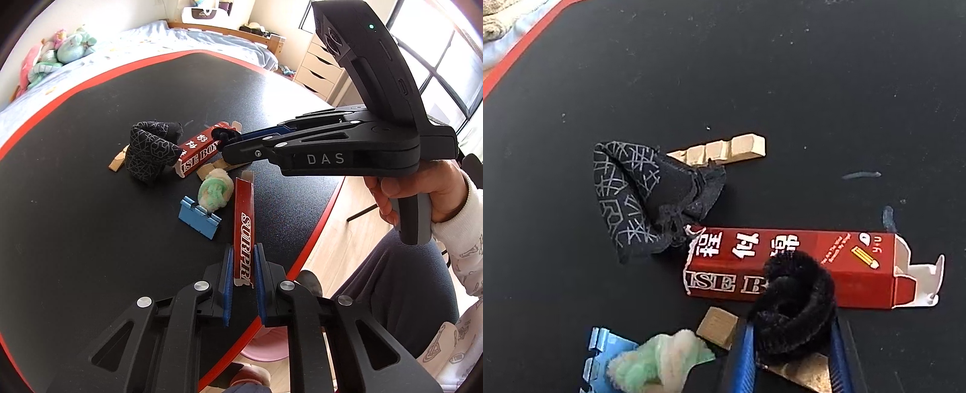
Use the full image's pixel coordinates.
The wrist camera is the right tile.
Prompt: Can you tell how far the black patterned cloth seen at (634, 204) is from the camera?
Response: Roughly 5.4 in.

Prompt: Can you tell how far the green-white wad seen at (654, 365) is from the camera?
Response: Roughly 4.9 in.

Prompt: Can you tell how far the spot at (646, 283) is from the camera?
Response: Roughly 6.6 in.

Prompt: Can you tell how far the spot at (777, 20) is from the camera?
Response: Roughly 10.3 in.

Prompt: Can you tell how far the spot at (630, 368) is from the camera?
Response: Roughly 5.0 in.

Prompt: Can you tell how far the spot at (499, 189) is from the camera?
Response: Roughly 10.0 in.

